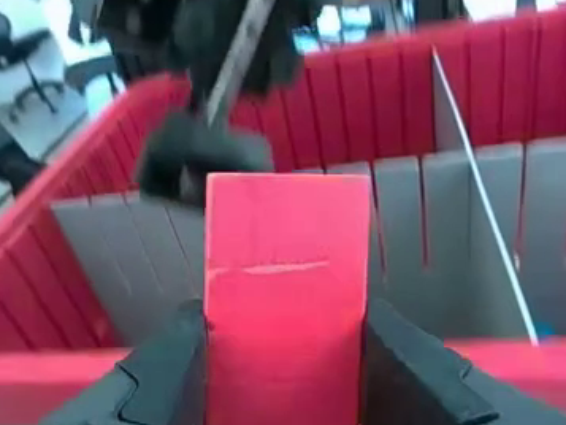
the spot at pixel (451,281) range from camera (cm) ... 38.8
the spot at pixel (229,84) depth estimate (cm) ... 27.9
the spot at pixel (340,83) vs the spot at pixel (107,7) farther ... spot at pixel (340,83)
depth reading for the spot at pixel (297,116) (cm) ... 56.4
farthest of the spot at pixel (225,111) and the spot at pixel (493,143) ... spot at pixel (493,143)
direct distance the spot at pixel (297,116)–the spot at pixel (225,111) (cm) ... 28.7
